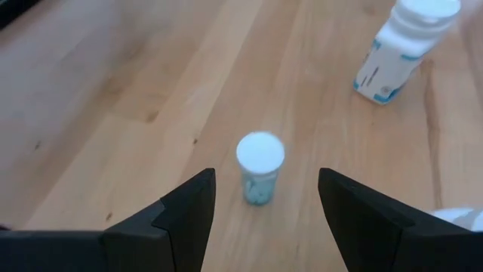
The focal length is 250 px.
1. Please give the horizontal and the vertical move that line up the jaws with the white cap at (x=260, y=151). (in centimetres)
0.1 to the left, 0.3 up
2. Before grasping the white bottle at (x=413, y=30), what lateral and vertical alignment move is needed (centimetres)?
10.8 to the right, 6.9 up
